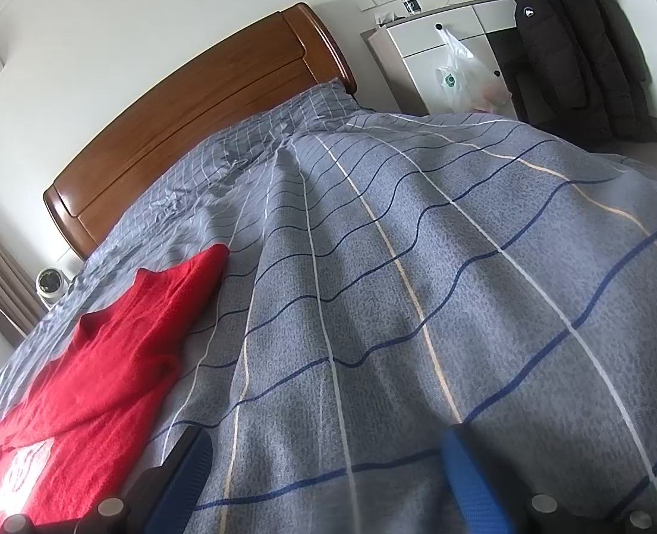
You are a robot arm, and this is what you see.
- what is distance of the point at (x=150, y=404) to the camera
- It's 187 millimetres away.
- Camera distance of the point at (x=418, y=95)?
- The camera is 1373 millimetres from the point at (x=418, y=95).
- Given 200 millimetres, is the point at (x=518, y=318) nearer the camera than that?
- Yes.
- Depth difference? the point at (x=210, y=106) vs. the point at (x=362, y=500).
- The point at (x=210, y=106) is farther by 1506 millimetres.
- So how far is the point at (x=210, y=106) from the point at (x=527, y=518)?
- ~1855 millimetres
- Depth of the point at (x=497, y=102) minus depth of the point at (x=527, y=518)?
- It's 1229 millimetres farther away.
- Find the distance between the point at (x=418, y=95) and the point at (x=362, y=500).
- The distance is about 1549 millimetres.
